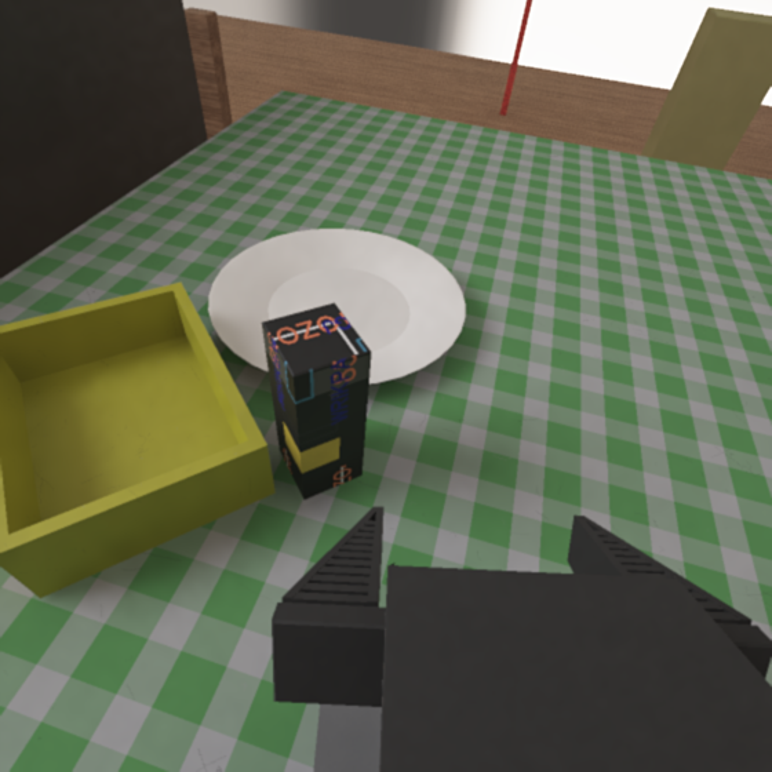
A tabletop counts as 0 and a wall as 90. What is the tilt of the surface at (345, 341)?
0 degrees
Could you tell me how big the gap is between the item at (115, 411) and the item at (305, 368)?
1.4 centimeters
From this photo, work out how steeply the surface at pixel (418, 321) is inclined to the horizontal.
20 degrees
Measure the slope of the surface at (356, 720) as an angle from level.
0 degrees
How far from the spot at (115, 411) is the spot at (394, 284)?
26.3 centimeters
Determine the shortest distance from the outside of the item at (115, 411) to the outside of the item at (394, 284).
1.2 centimeters
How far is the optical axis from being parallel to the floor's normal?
43 degrees
